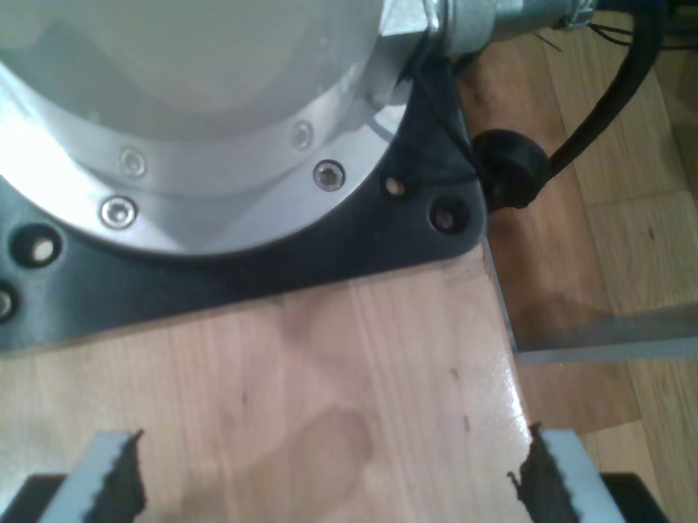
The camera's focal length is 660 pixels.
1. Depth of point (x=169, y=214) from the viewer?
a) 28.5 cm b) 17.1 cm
b
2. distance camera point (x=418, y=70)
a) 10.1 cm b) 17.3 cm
b
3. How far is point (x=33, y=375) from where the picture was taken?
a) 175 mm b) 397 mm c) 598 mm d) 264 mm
a
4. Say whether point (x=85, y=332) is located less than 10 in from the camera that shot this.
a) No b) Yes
b
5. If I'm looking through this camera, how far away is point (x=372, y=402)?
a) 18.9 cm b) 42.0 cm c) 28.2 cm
a
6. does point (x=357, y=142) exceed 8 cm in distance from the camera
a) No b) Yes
b
